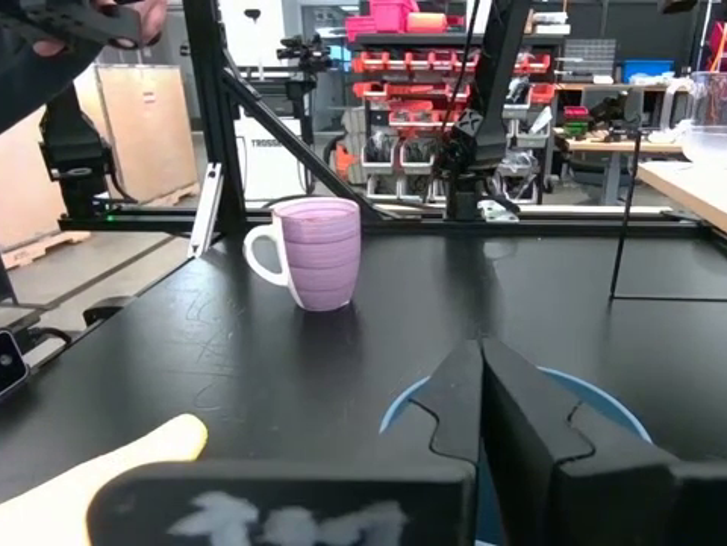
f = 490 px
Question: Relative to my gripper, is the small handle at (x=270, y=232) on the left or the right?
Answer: Left.

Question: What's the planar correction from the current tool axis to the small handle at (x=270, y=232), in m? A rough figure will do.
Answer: Left: 0.18 m, down: 0.08 m.

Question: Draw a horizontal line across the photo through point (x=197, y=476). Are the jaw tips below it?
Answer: No.

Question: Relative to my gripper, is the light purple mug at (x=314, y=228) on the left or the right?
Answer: Left.

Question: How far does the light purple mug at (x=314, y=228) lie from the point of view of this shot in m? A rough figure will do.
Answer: 0.47 m.

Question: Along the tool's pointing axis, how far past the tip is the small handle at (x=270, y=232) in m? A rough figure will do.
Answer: 0.39 m.

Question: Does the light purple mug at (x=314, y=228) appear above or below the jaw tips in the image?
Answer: Above.

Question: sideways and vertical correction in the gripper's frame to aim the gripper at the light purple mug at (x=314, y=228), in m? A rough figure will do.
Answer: Left: 0.12 m, down: 0.07 m.

